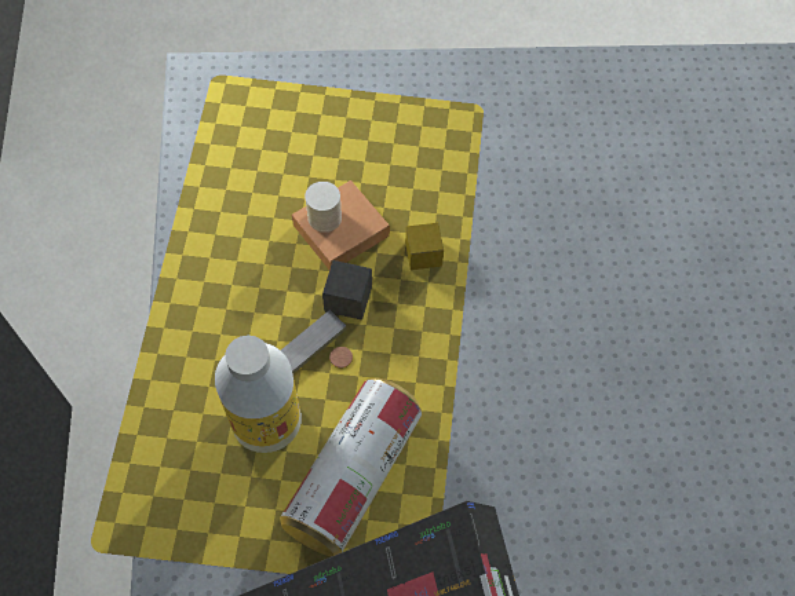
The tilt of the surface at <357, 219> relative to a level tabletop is 0 degrees.
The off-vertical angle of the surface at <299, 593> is 55 degrees.
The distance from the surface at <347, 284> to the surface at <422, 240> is 0.08 metres.
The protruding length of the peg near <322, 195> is 0.03 metres.
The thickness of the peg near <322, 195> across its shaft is 0.03 metres.
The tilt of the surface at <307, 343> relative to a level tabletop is 0 degrees.
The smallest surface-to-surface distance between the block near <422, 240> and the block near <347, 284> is 0.04 metres.
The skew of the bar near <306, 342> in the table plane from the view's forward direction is 45 degrees.
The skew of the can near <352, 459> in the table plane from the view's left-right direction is 61 degrees.
